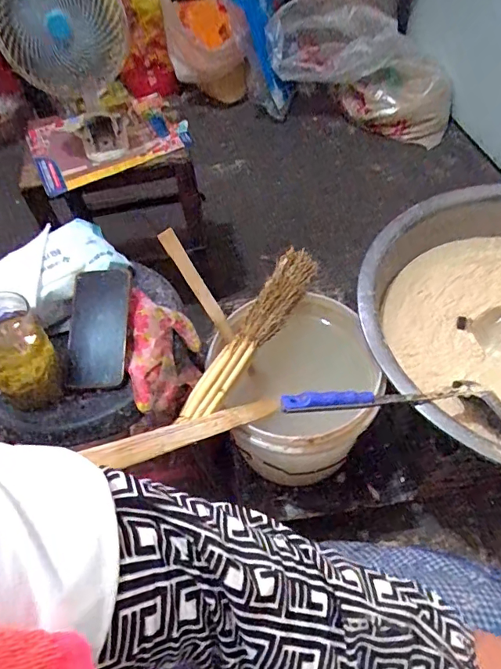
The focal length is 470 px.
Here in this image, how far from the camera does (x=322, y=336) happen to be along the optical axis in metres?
0.822

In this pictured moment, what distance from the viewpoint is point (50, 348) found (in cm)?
55.9

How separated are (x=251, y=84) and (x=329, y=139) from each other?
33.7 cm

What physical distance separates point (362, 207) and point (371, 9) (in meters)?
0.622

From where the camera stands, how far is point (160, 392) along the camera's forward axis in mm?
566

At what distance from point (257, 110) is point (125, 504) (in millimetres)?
1657

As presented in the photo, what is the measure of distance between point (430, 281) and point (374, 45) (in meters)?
1.087

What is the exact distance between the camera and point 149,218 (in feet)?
4.000

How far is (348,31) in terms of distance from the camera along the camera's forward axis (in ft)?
5.089

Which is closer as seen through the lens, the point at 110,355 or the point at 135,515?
the point at 135,515

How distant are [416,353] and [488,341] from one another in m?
0.113

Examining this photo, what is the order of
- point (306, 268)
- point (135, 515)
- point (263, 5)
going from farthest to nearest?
point (263, 5) → point (306, 268) → point (135, 515)

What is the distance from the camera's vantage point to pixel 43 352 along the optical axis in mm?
540

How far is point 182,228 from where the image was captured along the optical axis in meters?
1.332

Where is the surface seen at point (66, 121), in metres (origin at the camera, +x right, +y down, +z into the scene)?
(-0.382, -0.441, 0.967)

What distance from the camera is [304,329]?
0.813 m

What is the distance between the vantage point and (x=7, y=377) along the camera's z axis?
538 mm

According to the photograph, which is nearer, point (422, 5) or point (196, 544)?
point (196, 544)

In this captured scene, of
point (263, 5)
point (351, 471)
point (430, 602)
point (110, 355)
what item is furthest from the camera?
point (263, 5)

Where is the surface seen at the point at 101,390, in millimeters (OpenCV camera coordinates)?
(-185, 70, 579)

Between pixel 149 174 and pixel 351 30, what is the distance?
102.0cm

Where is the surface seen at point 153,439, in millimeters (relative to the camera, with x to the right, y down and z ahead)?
(-101, 110, 485)

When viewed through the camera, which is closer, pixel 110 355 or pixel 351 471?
pixel 110 355
